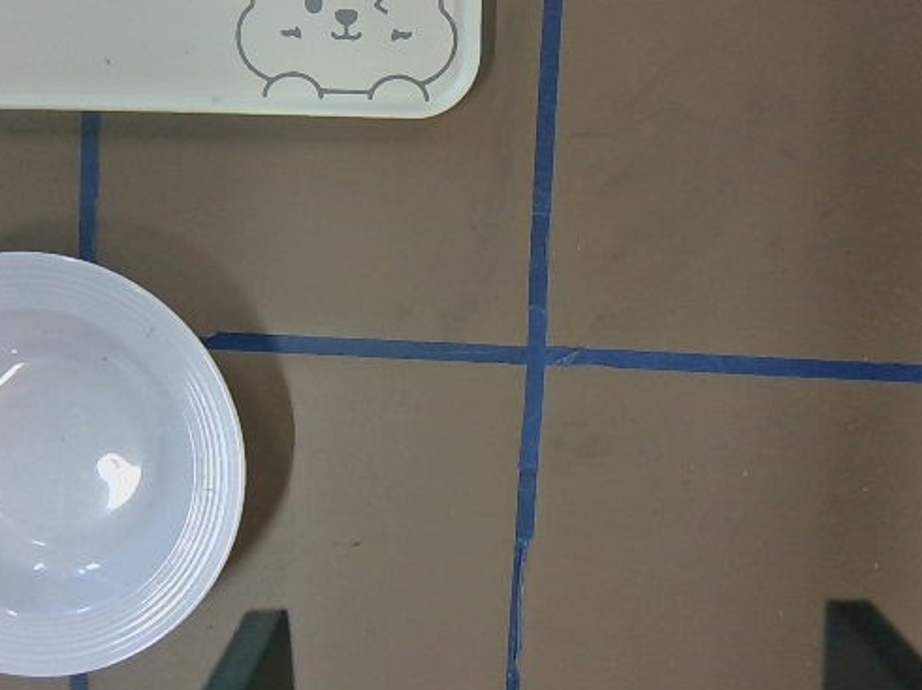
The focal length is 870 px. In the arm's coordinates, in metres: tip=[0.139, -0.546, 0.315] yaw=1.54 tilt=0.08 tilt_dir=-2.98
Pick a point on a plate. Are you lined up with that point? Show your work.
Plate: pixel (63, 452)
Spot straight below the gripper: (521, 408)
Gap right in the picture ≈ -0.252 m
Gap up in the picture ≈ -0.020 m
Picture right, in the arm's axes = (cos(yaw), sin(yaw)) = (cos(1.54), sin(1.54)) = (0.031, 1.000)
Picture up, in the arm's axes = (-sin(yaw), cos(yaw)) = (-1.000, 0.031)
Move = gap right × picture right + gap up × picture up = -0.252 × (0.031, 1.000) + (-0.020) × (-1.000, 0.031) = (0.012, -0.253) m
New position = tip + move = (0.139, -0.546) + (0.012, -0.253) = (0.151, -0.799) m
Length of the move = √(0.012² + (-0.253)²) = 0.253 m
Lined up (within 0.02 m)? 0.253 ≥ 0.02, so no
